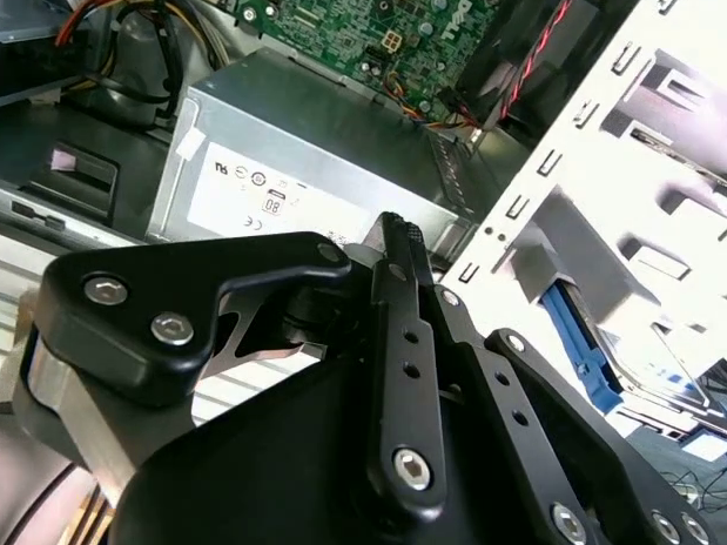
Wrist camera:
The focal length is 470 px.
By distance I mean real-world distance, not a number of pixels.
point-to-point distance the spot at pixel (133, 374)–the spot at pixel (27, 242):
19cm.
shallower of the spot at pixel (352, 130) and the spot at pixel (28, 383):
The spot at pixel (28, 383).
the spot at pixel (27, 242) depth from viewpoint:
22cm.
